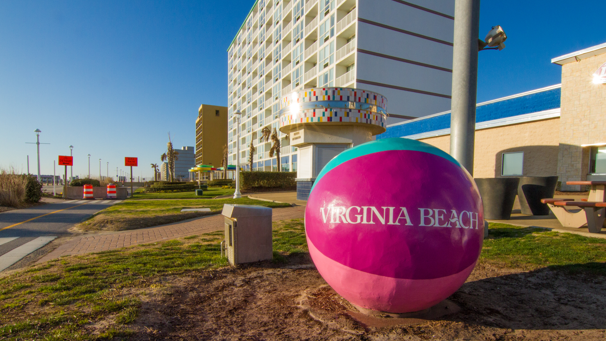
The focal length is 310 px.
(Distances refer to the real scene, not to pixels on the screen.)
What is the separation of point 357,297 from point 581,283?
129 inches

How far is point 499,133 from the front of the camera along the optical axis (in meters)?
18.6

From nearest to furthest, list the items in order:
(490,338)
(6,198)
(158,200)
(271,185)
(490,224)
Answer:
1. (490,338)
2. (490,224)
3. (6,198)
4. (158,200)
5. (271,185)

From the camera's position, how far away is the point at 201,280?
4.51 meters

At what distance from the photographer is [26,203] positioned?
18.0 m

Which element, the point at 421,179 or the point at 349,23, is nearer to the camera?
the point at 421,179

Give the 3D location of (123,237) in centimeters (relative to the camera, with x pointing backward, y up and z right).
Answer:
(-828, -175, -469)

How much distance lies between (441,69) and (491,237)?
35.8 meters

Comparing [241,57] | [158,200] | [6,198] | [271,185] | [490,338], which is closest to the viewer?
[490,338]

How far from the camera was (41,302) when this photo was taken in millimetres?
3652

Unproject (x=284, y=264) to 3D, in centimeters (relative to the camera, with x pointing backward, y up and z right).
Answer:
(-536, -161, -31)

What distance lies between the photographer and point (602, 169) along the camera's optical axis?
14372mm

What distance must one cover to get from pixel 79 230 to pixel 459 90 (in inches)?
440

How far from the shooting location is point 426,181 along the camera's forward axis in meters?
2.84

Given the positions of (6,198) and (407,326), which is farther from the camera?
(6,198)

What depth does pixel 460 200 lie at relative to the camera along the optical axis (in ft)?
9.33

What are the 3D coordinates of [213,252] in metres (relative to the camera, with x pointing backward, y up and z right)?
(-6.20, -1.62, -1.75)

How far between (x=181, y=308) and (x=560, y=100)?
1975 centimetres

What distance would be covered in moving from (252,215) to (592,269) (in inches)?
205

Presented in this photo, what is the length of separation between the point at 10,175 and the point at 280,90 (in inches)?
1497

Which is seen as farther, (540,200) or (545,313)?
(540,200)

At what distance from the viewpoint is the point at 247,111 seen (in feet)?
220

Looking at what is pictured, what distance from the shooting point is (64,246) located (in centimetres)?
732
